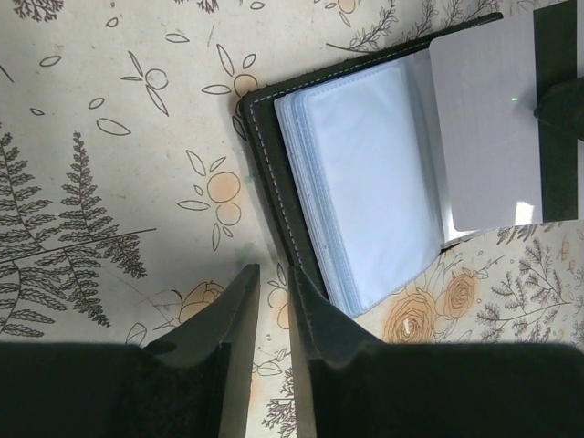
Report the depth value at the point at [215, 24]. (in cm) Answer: 13.1
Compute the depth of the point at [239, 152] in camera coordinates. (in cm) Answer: 14.2
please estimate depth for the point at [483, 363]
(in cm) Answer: 3.3
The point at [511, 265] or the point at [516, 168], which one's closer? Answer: point at [516, 168]
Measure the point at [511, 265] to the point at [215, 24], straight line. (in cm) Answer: 22.4
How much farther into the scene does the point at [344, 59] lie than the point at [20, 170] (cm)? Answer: 5.4
